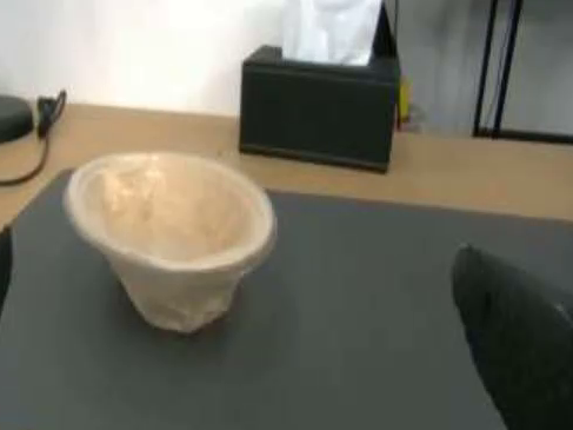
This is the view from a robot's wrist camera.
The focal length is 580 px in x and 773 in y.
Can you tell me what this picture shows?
It shows a cream-coloured bowl on a dark grey mat, with a black tissue box behind it and dark gripper parts at the edges.

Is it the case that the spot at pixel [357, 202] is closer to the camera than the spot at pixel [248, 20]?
Yep

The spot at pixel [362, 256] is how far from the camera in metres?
0.569 m

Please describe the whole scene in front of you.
A pale, cream-coloured bowl sits on a dark grey mat that covers part of a light wooden table. Behind it are a black tissue box with a white tissue sticking out, a dark object with a black cable on the left, and a thin black frame on the right. Dark gripper parts show at the left and right edges of the view.

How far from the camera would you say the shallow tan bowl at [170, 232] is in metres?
0.512 m

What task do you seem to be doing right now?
Possibly reaching for a bowl

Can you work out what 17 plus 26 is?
It's 43

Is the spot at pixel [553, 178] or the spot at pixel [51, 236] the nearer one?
The spot at pixel [51, 236]

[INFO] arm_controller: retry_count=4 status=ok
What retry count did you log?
The retry count I logged was 4.

